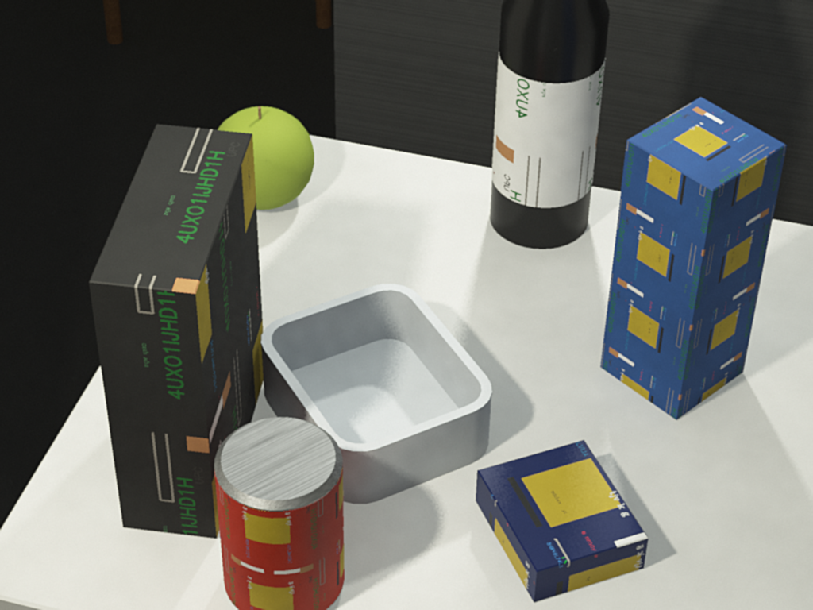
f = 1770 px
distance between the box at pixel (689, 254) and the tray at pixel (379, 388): 24cm
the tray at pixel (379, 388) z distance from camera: 122cm
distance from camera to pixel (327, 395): 121cm
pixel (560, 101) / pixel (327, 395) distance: 26cm
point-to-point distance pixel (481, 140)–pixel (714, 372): 58cm
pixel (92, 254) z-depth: 276cm
